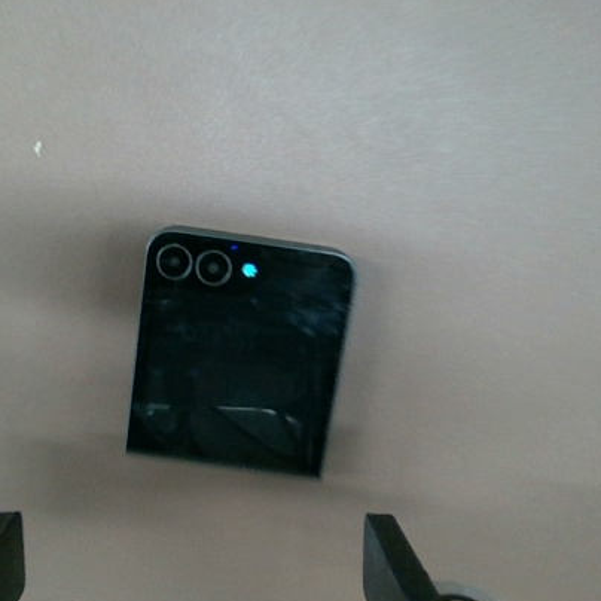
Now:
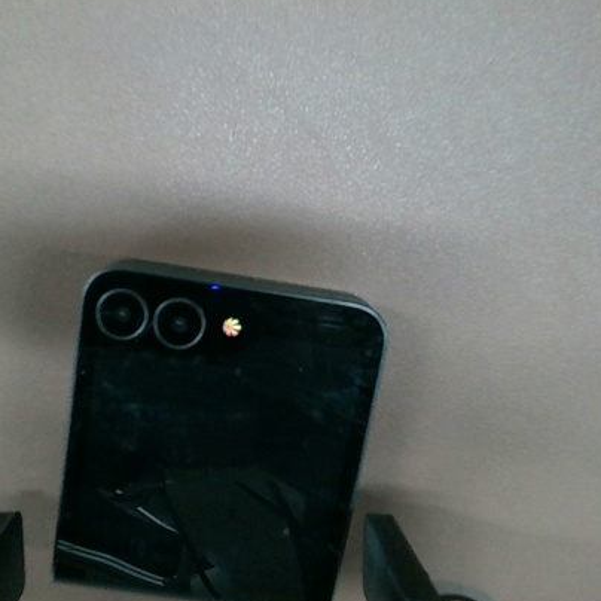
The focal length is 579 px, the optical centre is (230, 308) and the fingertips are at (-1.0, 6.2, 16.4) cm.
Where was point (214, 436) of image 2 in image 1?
[238, 346]
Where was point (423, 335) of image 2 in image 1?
[385, 283]
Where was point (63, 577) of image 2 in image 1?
[132, 448]
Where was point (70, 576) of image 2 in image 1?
[137, 447]
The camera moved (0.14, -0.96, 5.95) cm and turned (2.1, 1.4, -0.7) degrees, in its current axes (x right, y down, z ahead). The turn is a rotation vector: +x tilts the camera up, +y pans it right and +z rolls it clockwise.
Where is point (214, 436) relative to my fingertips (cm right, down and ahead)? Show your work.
Match in image 1: (238, 346)
Lens distortion: small
With the camera's turn undone = (238, 346) rotated by (-2.1, -1.4, 0.7) degrees = (223, 367)
Disparity in y = 367 − 436 = -69 px
Pixels from centre = 367 − 308 = 59 px
Depth = (focal length × move down − pixels from centre × move ahead) / disparity = (579 × (-0.96) − 59 × 5.95) / (-69) = (-555.84 − 351.05) / (-69) = -906.89 / (-69) = 13.1 cm
Right of the camera = (x − centre x) × depth / focal length = (214 − 230) × 13.1 / 579 = -0.4 cm
Down from the camera = (y − centre y) × depth / focal length = (436 − 308) × 13.1 / 579 = 2.9 cm
From the fingertips = (right, down, depth) − fingertips = (-0.4, 2.9, 13.1) − (-1.0, 6.2, 16.4) = (0.6, -3.3, -3.3) cm
Between the fingers? no
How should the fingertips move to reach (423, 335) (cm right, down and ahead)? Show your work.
Match in image 1: (385, 283)
Lens distortion: small
With the camera's turn undone = (385, 283) rotated by (-2.1, -1.4, 0.7) degrees = (370, 306)
Disparity in x = 370 − 423 = -53 px
Pixels from centre = 370 − 230 = 140 px
Depth = (focal length × move right − pixels from centre × move ahead) / disparity = (579 × 0.14 − 140 × 5.95) / (-53) = (81.06 − 833) / (-53) = -751.94 / (-53) = 14.2 cm
Right of the camera = (x − centre x) × depth / focal length = (423 − 230) × 14.2 / 579 = 4.7 cm
Down from the camera = (y − centre y) × depth / focal length = (335 − 308) × 14.2 / 579 = 0.7 cm
From the fingertips = (right, down, depth) − fingertips = (4.7, 0.7, 14.2) − (-1.0, 6.2, 16.4) = (5.7, -5.5, -2.2) cm
Between the fingers? no
